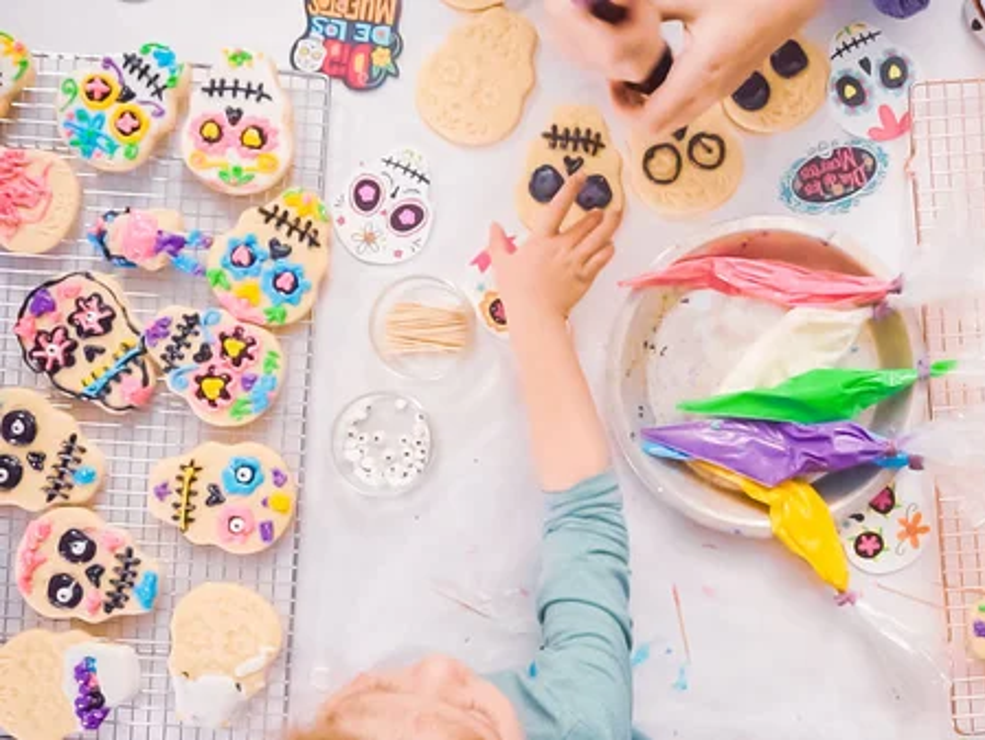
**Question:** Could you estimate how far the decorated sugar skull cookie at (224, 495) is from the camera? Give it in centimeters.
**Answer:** The depth of the decorated sugar skull cookie at (224, 495) is 118.8 cm.

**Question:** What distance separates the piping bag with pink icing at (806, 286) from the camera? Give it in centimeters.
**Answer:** Looking through the camera, the piping bag with pink icing at (806, 286) is about 120.2 cm away.

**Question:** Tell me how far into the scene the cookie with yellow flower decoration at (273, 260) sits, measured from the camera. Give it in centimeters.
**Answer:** The cookie with yellow flower decoration at (273, 260) appears at a camera distance of 120.0 cm.

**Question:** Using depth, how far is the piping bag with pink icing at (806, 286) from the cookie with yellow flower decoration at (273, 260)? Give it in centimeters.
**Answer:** In the real scene, the piping bag with pink icing at (806, 286) and the cookie with yellow flower decoration at (273, 260) are separated by 36.3 cm, point to point.

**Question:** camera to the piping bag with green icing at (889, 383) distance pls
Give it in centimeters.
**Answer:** The scene depth at the piping bag with green icing at (889, 383) is 119.0 cm.

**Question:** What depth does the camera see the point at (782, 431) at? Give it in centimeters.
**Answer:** The image puts the point at (782, 431) at a depth of 119.5 cm.

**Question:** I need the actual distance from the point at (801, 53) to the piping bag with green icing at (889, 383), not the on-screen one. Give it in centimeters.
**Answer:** Taking depth into account, the point at (801, 53) and the piping bag with green icing at (889, 383) are 24.0 cm apart.

